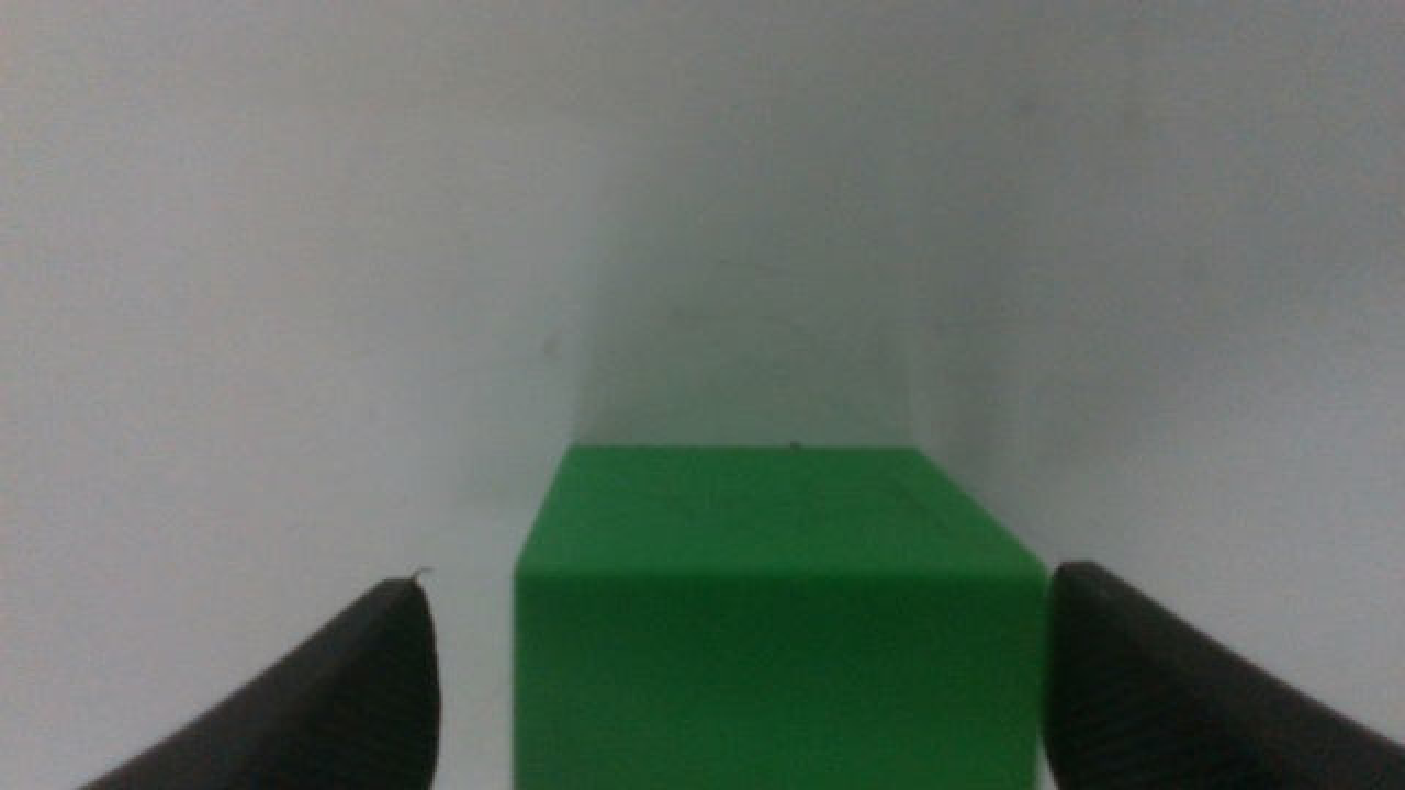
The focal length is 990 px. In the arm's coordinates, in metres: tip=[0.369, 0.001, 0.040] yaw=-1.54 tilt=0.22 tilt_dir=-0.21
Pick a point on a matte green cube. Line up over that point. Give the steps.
Matte green cube: at (773, 615)
Going straight down, the gripper lands at: (744, 638)
Offset right in the image ~ 0.001 m
Offset up in the image ~ 0.012 m
Image right, in the arm's axes = (cos(yaw), sin(yaw)) = (cos(-1.54), sin(-1.54)) = (0.031, -1.000)
Image up, in the arm's axes = (-sin(yaw), cos(yaw)) = (1.000, 0.031)
Move = offset right * image right + offset up * image up = 0.001 * (0.031, -1.000) + 0.012 * (1.000, 0.031) = (0.012, -0.001) m
Target = tip + move = (0.369, 0.001) + (0.012, -0.001) = (0.381, 0.000) m
Length of the move = sqrt(0.012**2 + (-0.001)**2) = 0.012 m
Lined up before the move (within 0.02 m)? 0.012 < 0.02, so yes
